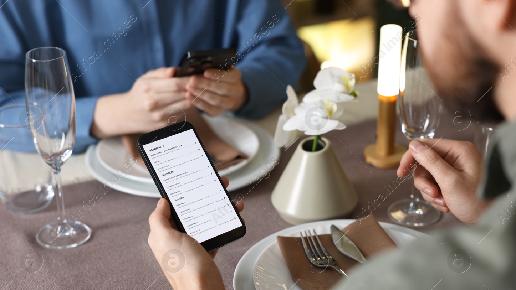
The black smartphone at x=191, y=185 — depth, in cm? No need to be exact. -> 89 centimeters.
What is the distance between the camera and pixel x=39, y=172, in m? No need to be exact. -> 1.05 meters.
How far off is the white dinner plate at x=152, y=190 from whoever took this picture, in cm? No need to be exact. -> 104 centimeters.
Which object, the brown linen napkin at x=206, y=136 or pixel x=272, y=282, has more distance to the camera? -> The brown linen napkin at x=206, y=136.
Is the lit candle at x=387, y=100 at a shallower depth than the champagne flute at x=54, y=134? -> Nope.
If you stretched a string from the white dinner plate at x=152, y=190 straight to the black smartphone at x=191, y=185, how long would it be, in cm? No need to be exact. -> 16 centimeters.
